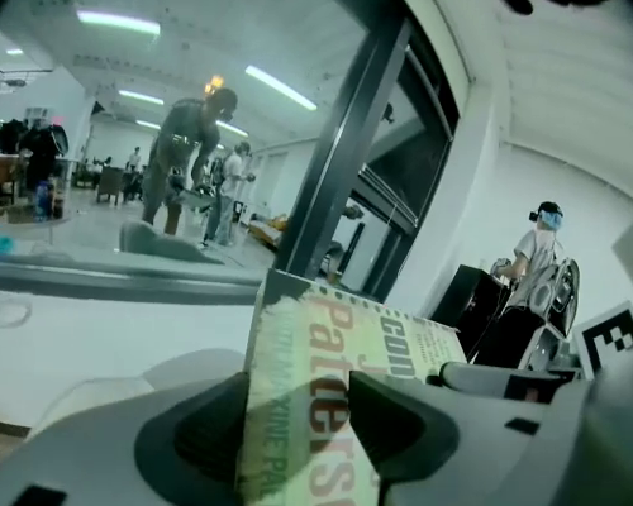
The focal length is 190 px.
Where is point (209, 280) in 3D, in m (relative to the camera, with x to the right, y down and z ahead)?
(-0.348, 0.082, 0.561)

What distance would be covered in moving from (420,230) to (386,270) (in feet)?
1.30

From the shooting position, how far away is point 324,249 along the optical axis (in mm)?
783

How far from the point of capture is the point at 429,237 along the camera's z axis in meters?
1.33

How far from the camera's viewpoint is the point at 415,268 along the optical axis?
4.463ft

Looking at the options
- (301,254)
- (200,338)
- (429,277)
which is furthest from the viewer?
(429,277)

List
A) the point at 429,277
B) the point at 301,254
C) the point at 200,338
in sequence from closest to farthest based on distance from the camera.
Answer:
the point at 200,338, the point at 301,254, the point at 429,277

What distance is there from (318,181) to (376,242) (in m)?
0.90

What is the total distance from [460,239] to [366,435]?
4.939ft

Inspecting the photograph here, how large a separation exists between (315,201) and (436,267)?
3.313ft

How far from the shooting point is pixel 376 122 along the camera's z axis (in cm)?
70.5

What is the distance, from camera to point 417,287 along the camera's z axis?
52.58 inches

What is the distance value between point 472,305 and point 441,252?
0.72 m

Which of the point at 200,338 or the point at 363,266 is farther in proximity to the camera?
the point at 363,266

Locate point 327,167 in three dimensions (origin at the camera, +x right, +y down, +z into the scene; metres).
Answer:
(0.051, -0.376, 0.823)

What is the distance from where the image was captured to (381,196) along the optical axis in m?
1.00

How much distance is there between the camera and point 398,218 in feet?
4.00

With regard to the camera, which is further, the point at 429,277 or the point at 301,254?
the point at 429,277

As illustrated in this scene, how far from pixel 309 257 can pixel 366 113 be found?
0.66m

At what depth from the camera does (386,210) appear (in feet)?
3.61

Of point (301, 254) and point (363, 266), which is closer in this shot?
point (301, 254)

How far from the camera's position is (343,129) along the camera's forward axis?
2.580ft

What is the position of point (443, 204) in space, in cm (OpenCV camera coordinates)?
(92.2, -37.3, 128.1)
